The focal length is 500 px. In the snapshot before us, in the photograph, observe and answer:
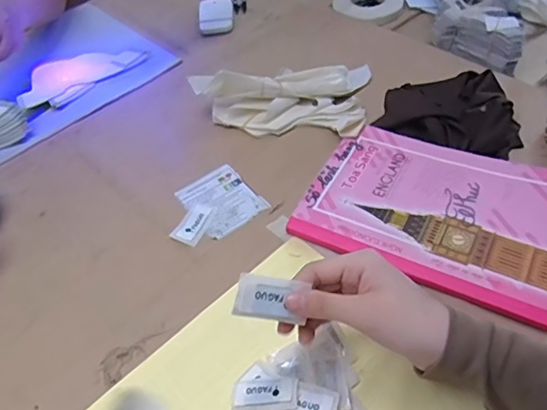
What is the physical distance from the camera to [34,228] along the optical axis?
541 millimetres

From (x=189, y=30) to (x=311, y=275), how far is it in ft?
1.853

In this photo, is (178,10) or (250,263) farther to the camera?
(178,10)

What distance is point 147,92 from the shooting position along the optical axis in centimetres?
70.0

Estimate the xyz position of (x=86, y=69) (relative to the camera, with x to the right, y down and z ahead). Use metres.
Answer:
(-0.271, -0.196, 0.722)

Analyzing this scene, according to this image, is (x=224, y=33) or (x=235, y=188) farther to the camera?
(x=224, y=33)

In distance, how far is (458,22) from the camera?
691 mm

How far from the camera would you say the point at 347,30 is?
2.522ft

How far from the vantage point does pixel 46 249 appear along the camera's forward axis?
0.521m

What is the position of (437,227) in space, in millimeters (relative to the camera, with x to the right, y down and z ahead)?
(156, 22, 473)

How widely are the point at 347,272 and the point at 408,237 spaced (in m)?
0.144

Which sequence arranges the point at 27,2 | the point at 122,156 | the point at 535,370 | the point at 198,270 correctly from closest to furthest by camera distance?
the point at 535,370 < the point at 198,270 < the point at 122,156 < the point at 27,2

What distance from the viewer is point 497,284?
433mm

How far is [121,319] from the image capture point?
18.27 inches

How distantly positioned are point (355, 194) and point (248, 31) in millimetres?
385

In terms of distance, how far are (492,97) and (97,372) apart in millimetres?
498

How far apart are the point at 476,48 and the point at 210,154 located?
1.304 feet

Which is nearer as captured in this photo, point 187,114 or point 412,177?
point 412,177

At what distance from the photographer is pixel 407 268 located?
1.496ft

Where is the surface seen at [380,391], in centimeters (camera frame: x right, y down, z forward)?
(8.6, 14.9, 39.8)

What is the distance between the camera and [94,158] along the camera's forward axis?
0.615 m

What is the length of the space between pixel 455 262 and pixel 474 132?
0.576 feet

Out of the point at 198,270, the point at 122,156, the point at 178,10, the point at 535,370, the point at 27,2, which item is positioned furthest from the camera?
the point at 178,10
